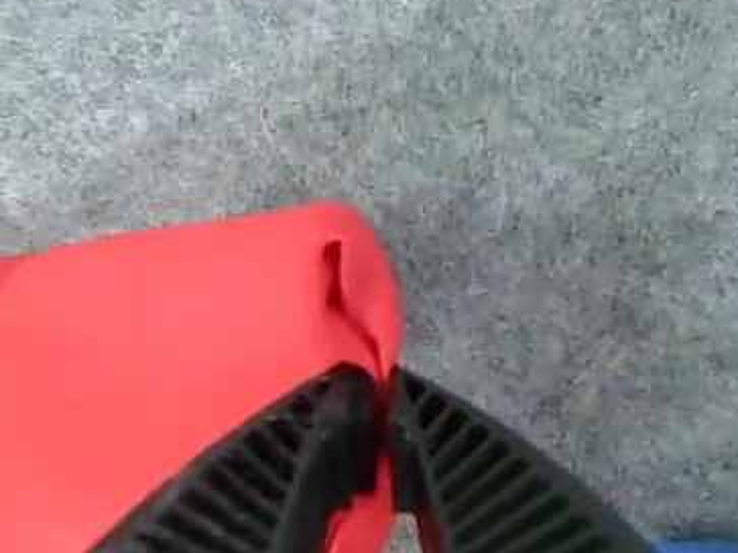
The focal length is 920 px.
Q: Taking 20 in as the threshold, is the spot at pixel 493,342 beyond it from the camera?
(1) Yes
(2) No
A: (2)
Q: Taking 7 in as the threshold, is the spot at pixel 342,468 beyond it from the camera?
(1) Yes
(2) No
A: (2)
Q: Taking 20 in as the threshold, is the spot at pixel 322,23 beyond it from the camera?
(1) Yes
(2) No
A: (2)
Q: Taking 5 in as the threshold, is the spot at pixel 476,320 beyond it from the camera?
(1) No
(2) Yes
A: (2)
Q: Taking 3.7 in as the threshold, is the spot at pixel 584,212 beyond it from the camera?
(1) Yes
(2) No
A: (1)
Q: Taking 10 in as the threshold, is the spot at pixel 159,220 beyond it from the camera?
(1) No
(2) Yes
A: (1)
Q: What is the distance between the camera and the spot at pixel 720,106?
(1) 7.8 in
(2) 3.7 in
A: (1)
